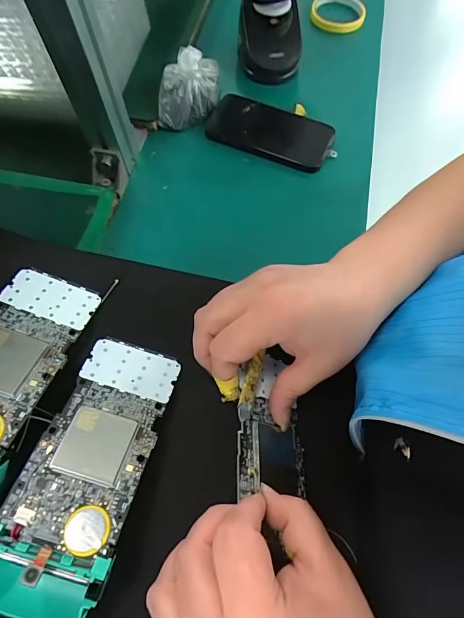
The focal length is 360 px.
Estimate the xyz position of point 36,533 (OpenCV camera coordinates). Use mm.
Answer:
(-109, 125, 198)

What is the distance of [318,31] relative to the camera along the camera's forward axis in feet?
1.913

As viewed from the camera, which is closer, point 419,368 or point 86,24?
point 419,368

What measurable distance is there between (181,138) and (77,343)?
1.088 ft

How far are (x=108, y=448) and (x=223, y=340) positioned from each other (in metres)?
0.103

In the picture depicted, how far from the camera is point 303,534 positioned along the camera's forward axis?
18.1 cm

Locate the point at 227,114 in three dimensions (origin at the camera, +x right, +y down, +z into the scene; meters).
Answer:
(-0.006, -0.268, 0.490)

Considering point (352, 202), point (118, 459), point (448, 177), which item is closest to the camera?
point (118, 459)

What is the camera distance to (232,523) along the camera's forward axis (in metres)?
0.161

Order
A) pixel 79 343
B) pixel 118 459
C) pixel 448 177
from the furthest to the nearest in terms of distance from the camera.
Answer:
1. pixel 448 177
2. pixel 79 343
3. pixel 118 459

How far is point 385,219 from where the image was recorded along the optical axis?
30.3 centimetres

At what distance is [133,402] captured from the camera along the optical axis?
0.816ft

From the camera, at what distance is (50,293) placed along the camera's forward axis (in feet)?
0.893

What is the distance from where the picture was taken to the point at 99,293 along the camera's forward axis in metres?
0.282

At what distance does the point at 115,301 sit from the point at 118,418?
0.091m

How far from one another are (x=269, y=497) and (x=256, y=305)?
0.107 meters

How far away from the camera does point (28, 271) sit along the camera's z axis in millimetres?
277

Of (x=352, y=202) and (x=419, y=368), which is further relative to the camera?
(x=352, y=202)

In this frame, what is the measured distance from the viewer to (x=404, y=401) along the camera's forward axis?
0.620ft

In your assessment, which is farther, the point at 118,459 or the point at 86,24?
the point at 86,24

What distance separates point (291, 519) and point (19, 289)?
24.2cm

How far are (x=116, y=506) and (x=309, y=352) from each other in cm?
14.8

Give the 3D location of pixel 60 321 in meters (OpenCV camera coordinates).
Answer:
(-0.126, 0.009, 0.262)
